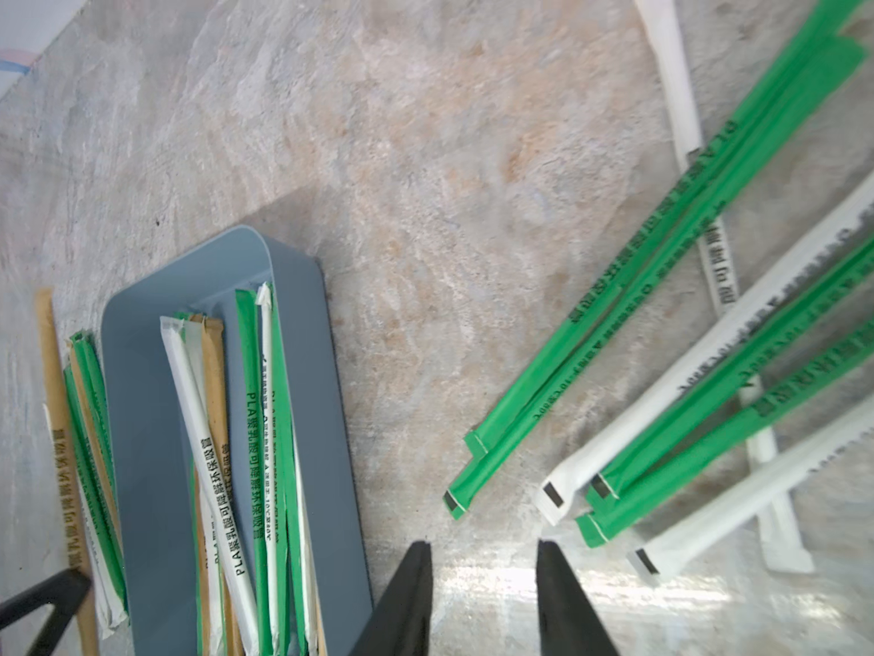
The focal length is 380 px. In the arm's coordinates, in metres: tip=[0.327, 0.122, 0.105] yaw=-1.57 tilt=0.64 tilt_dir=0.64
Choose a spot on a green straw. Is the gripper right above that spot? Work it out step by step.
Green straw: pixel (616, 513)
Where the gripper would land: (568, 476)
Error right in the picture ~ 0.020 m
Error up in the picture ~ -0.012 m
Picture right, in the arm's axes = (cos(yaw), sin(yaw)) = (cos(-1.57), sin(-1.57)) = (0.001, -1.000)
Picture up, in the arm's axes = (-sin(yaw), cos(yaw)) = (1.000, 0.001)
Move = error right * picture right + error up * picture up = 0.020 * (0.001, -1.000) + (-0.012) * (1.000, 0.001) = (-0.012, -0.020) m
Target = tip + move = (0.327, 0.122) + (-0.012, -0.020) = (0.315, 0.102) m
Length of the move = sqrt((-0.012)**2 + (-0.020)**2) = 0.023 m
Lined up (within 0.02 m)? 0.023 >= 0.02, so no
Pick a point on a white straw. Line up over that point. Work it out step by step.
White straw: pixel (658, 561)
Where the gripper would land: (568, 476)
Error right in the picture ~ 0.036 m
Error up in the picture ~ -0.029 m
Picture right, in the arm's axes = (cos(yaw), sin(yaw)) = (cos(-1.57), sin(-1.57)) = (0.001, -1.000)
Picture up, in the arm's axes = (-sin(yaw), cos(yaw)) = (1.000, 0.001)
Move = error right * picture right + error up * picture up = 0.036 * (0.001, -1.000) + (-0.029) * (1.000, 0.001) = (-0.029, -0.036) m
Target = tip + move = (0.327, 0.122) + (-0.029, -0.036) = (0.298, 0.086) m
Length of the move = sqrt((-0.029)**2 + (-0.036)**2) = 0.046 m
Lined up already (within 0.02 m)? 0.046 >= 0.02, so no
